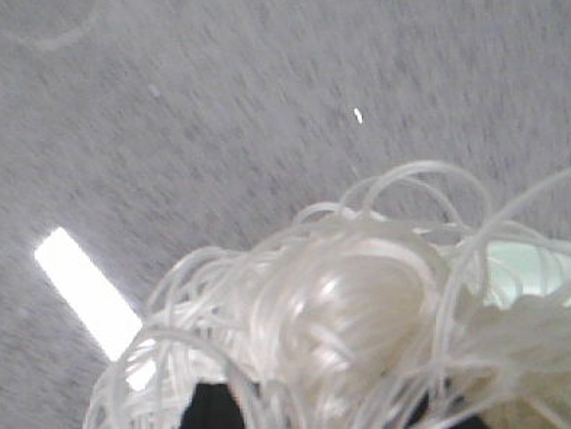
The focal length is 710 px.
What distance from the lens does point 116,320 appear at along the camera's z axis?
38.0 cm

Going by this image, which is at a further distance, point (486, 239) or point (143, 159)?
point (143, 159)

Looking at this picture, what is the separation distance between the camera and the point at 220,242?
0.38 m

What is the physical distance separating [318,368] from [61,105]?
0.45 m

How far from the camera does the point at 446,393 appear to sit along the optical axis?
9.8 centimetres

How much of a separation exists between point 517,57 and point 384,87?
69 mm

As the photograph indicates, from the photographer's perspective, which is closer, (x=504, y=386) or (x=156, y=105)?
(x=504, y=386)

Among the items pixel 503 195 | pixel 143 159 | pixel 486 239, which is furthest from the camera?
pixel 143 159

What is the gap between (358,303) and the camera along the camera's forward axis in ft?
0.37

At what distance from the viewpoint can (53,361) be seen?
1.263 feet

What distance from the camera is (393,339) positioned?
0.11 m

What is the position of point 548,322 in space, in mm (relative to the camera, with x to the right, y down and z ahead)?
(45, 18, 120)

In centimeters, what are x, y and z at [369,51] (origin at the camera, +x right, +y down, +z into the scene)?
(4.8, -9.1, 40.6)

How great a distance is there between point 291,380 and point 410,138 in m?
0.27

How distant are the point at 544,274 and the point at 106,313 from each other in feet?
0.75

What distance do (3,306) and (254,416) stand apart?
0.37m

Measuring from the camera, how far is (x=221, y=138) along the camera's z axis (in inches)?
16.57

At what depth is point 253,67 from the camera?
443mm

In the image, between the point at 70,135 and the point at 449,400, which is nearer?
the point at 449,400

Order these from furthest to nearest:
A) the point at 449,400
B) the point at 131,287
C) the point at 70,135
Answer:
the point at 70,135
the point at 131,287
the point at 449,400

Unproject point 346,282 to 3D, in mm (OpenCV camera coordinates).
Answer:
(10, 11, 116)

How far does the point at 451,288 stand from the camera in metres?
0.11

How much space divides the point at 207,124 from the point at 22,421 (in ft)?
0.63
